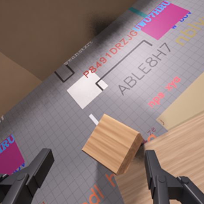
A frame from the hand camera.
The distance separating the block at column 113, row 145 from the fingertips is 20 mm.
